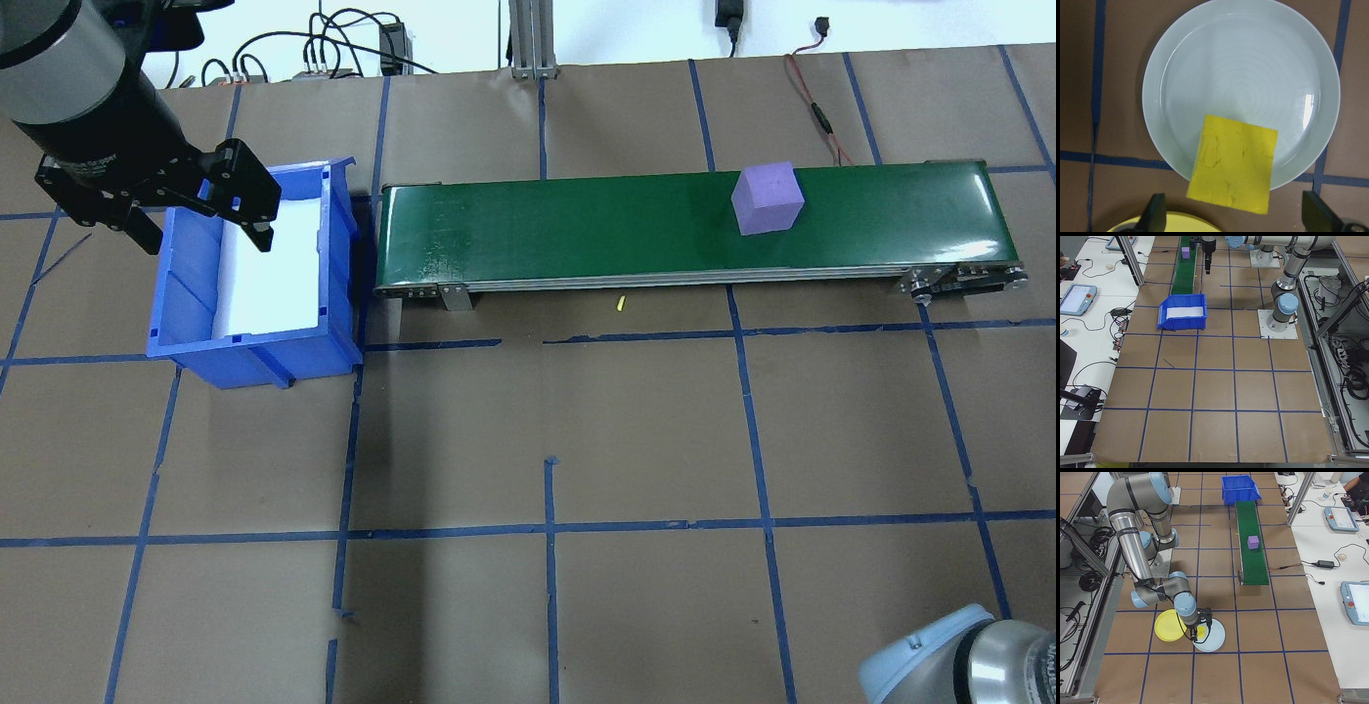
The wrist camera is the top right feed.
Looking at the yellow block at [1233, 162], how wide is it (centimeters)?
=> 5.6 centimeters
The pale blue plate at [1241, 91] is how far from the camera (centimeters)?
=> 22.4 centimeters
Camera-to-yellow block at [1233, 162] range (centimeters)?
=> 16.6 centimeters
